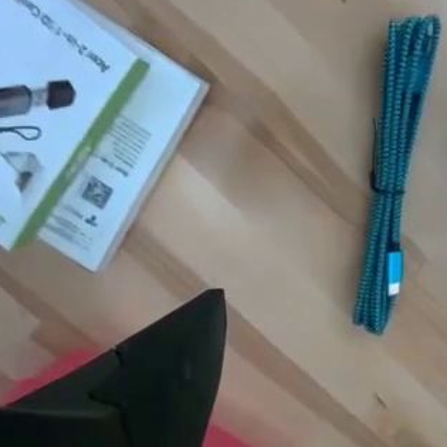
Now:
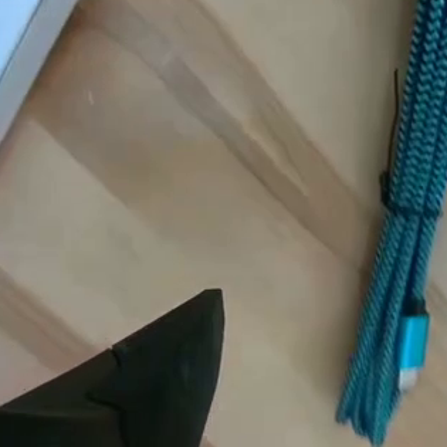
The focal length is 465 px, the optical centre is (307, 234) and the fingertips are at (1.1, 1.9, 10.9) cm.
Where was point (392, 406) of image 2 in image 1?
[386, 309]
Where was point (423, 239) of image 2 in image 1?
[395, 207]
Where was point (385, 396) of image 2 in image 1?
[381, 303]
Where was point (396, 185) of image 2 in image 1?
[378, 178]
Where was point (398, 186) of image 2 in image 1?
[379, 178]
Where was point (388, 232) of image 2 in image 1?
[375, 204]
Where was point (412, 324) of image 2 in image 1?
[392, 256]
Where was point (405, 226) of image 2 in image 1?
[384, 200]
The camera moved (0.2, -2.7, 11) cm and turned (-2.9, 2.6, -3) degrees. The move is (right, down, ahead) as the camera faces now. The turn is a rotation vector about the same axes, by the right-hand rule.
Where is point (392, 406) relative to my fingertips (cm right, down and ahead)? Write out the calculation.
Match in image 1: (386, 309)
Lens distortion: small
Without the rotation = (386, 309) rotated by (2.9, -2.6, 3) degrees = (361, 288)
Shift in y = 288 - 406 = -118 px
Pixels from centre = 288 - 234 = 54 px
Depth = (focal length * move down - pixels from centre * move ahead) / shift = (465 * (-2.7) - 54 * 11) / (-118) = (-1255.5 - 594) / (-118) = -1849.5 / (-118) = 15.7 cm
Right of the camera = (x - centre x) * depth / focal length = (392 - 307) * 15.7 / 465 = 2.9 cm
Down from the camera = (y - centre y) * depth / focal length = (406 - 234) * 15.7 / 465 = 5.8 cm
From the fingertips = (right, down, depth) - fingertips = (2.9, 5.8, 15.7) - (1.1, 1.9, 10.9) = (1.8, 3.9, 4.8) cm
Between the fingers? no
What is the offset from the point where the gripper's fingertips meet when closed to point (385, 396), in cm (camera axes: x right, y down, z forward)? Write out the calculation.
Match in image 1: (381, 303)
Lens distortion: small
Without the rotation = (381, 303) rotated by (2.9, -2.6, 3) degrees = (356, 282)
Shift in y = 282 - 396 = -114 px
Pixels from centre = 282 - 234 = 48 px
Depth = (focal length * move down - pixels from centre * move ahead) / shift = (465 * (-2.7) - 48 * 11) / (-114) = (-1255.5 - 528) / (-114) = -1783.5 / (-114) = 15.6 cm
Right of the camera = (x - centre x) * depth / focal length = (385 - 307) * 15.6 / 465 = 2.6 cm
Down from the camera = (y - centre y) * depth / focal length = (396 - 234) * 15.6 / 465 = 5.4 cm
From the fingertips = (right, down, depth) - fingertips = (2.6, 5.4, 15.6) - (1.1, 1.9, 10.9) = (1.5, 3.5, 4.7) cm
Between the fingers? no
